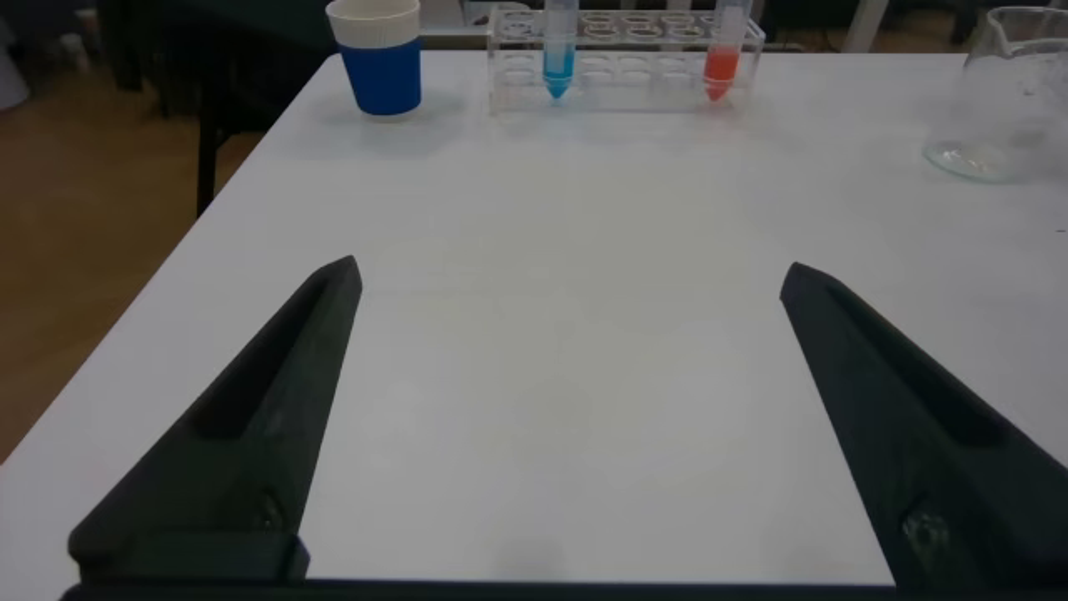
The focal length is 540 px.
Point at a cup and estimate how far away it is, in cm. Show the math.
Position in the image: (372, 67)
Opposite edges: (342, 58), (418, 58)
Apparent size = 418 - 342 = 76 px
Actual size ≈ 6.3 cm
Depth = focal length × actual size / apparent size = 540 × 6.3 / 76 = 44.8 cm
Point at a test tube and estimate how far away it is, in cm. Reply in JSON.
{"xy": [554, 72], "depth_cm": 48.1}
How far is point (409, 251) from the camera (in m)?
0.36
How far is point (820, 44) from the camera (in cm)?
273.6
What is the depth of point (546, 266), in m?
0.35
